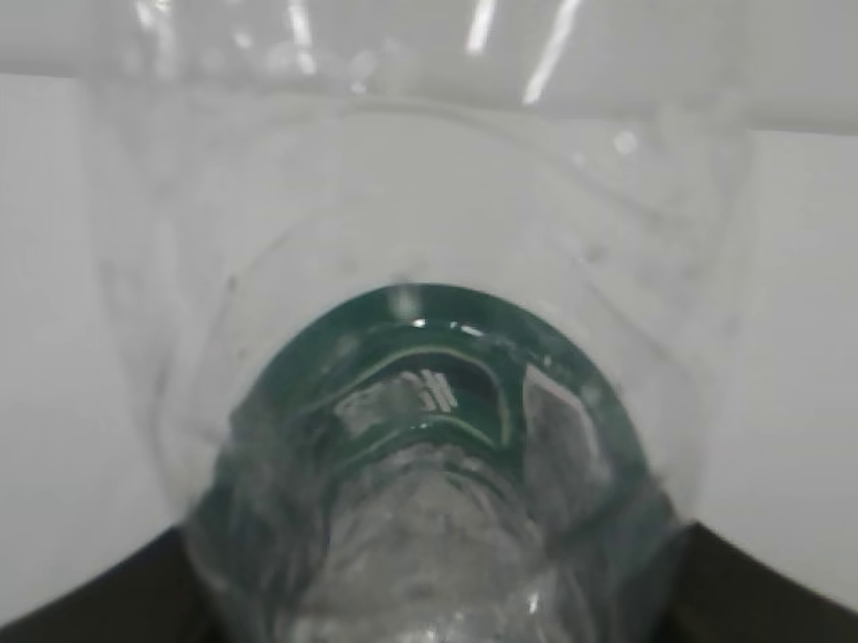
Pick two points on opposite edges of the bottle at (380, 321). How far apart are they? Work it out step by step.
Real size ≈ 21.8 cm
Endpoints: (114, 321), (731, 321)
Size in the image = 731 - 114 = 617 px
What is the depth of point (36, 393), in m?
0.203
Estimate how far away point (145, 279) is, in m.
0.254
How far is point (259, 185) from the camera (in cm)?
31.5
